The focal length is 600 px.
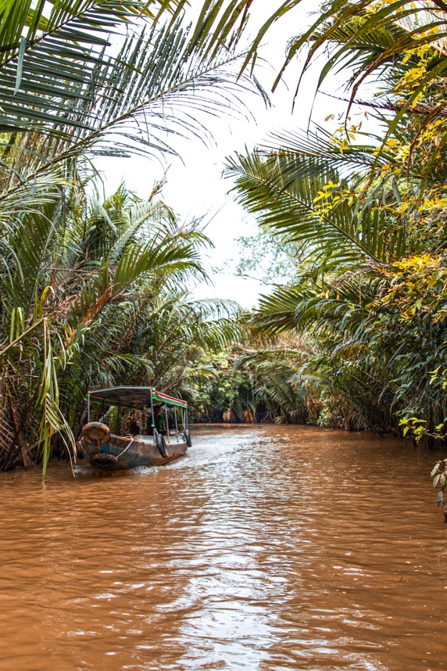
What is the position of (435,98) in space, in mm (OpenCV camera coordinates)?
(1563, -1741, 4424)

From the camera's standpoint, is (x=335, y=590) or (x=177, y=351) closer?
(x=335, y=590)

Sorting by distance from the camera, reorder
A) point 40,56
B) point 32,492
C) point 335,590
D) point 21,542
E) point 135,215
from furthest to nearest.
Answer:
point 135,215
point 32,492
point 21,542
point 335,590
point 40,56

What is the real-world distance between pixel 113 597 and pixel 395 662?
1828 mm

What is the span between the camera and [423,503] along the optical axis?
657 centimetres

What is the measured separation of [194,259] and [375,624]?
8.92 m

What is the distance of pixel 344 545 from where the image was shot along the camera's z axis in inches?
194

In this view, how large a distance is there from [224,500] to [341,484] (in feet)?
6.02

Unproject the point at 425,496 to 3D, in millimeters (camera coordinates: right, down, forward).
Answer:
(2366, 1881, 7001)

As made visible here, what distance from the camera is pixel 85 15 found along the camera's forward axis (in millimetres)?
2734

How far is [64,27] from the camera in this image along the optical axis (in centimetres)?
268

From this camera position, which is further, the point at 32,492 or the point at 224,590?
the point at 32,492

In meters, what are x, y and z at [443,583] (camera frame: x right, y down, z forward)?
(1.42, 1.60, 3.84)

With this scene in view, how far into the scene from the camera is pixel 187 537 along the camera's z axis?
5.47 metres

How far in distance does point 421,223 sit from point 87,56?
13.6ft

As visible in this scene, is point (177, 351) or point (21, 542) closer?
point (21, 542)

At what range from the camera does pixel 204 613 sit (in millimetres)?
3505

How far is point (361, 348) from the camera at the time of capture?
8249 mm

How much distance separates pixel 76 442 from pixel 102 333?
2.75 m

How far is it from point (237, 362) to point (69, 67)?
14.6 m

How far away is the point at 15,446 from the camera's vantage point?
10497mm

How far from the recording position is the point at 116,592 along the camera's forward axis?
391 centimetres

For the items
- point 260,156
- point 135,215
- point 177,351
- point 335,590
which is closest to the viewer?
point 335,590
